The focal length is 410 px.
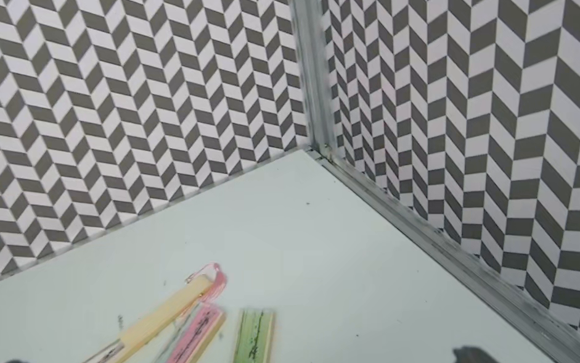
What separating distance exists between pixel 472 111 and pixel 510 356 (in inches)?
7.17

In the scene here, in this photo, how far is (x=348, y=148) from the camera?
0.618 meters

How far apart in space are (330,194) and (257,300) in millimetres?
184

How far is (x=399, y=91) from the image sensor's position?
47.7 cm

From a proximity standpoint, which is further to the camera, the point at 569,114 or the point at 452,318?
the point at 452,318

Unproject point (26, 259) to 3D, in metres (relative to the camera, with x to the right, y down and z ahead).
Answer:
(-0.362, 0.103, 0.520)

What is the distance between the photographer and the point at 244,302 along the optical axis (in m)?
0.422

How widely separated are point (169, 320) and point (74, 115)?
0.264 meters

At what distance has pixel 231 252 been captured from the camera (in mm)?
481

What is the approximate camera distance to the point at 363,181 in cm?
59.9

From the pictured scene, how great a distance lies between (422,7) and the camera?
0.397 m

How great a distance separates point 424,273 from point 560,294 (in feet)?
0.323

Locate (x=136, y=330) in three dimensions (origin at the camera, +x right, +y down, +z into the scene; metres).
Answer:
(-0.149, 0.134, 0.394)

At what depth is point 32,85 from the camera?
1.423ft

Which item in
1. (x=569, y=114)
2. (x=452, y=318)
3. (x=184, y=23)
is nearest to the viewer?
(x=569, y=114)

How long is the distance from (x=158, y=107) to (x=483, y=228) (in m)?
0.383

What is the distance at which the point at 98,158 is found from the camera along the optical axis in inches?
20.35

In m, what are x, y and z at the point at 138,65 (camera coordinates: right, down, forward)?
(-0.191, -0.138, 0.492)

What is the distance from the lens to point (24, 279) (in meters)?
0.468

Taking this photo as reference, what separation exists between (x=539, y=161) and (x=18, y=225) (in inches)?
22.09

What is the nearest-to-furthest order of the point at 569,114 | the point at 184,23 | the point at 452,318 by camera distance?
the point at 569,114
the point at 452,318
the point at 184,23

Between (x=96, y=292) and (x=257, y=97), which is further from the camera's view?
(x=257, y=97)

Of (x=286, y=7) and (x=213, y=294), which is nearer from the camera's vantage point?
(x=213, y=294)
